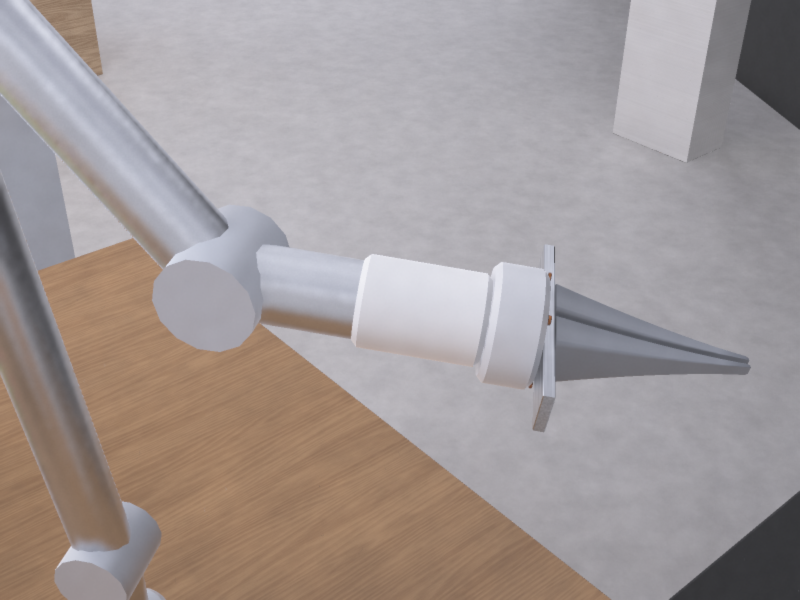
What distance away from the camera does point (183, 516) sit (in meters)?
0.879

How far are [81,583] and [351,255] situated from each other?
76.67 inches

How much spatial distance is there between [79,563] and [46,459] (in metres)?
0.085

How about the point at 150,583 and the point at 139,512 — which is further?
the point at 150,583

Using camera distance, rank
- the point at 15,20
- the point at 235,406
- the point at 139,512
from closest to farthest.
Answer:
the point at 15,20 → the point at 139,512 → the point at 235,406

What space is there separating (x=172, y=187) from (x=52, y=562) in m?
0.478

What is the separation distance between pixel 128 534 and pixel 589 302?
375 mm

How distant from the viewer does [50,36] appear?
0.477m

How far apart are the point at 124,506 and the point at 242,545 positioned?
16.6cm

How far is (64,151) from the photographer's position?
481mm

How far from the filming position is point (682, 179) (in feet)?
9.845

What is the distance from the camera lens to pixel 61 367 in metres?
0.611

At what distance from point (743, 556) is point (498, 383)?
29.16 inches

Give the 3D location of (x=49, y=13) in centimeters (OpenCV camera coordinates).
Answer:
(-122.1, -99.8, 345.6)

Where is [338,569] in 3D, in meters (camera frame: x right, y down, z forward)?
(-0.051, 0.226, 0.830)

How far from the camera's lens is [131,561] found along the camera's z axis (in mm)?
686

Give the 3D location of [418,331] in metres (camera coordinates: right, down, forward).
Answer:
(0.009, 0.015, 0.487)

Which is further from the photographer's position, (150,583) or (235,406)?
(235,406)

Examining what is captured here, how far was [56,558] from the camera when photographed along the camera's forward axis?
0.837 m

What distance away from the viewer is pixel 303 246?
2.638m

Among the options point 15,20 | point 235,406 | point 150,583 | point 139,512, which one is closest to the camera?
point 15,20

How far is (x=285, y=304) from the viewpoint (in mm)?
492

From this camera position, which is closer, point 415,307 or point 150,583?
point 415,307
